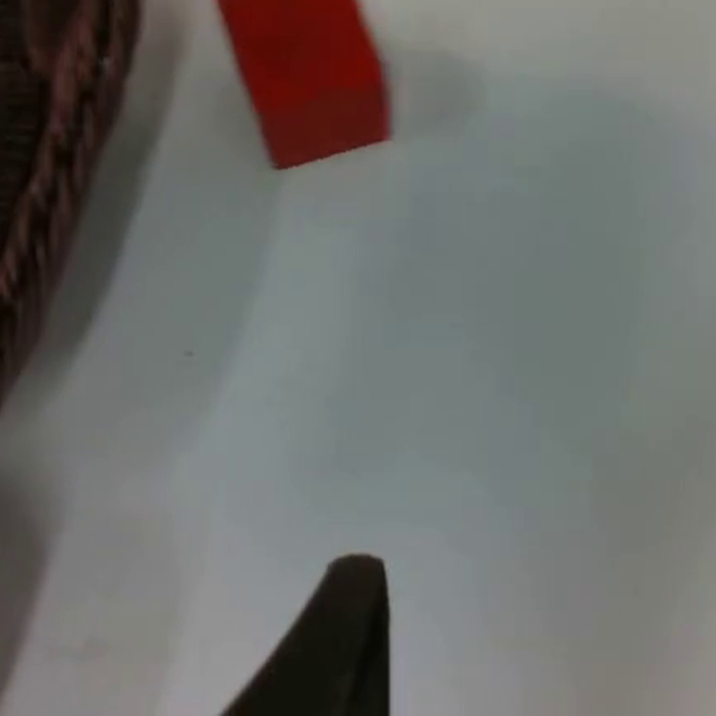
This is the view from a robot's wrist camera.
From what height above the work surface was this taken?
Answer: 0.358 m
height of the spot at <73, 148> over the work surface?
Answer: 0.065 m
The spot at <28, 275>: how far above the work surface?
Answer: 0.067 m
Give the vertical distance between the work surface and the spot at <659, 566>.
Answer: 0.000 m
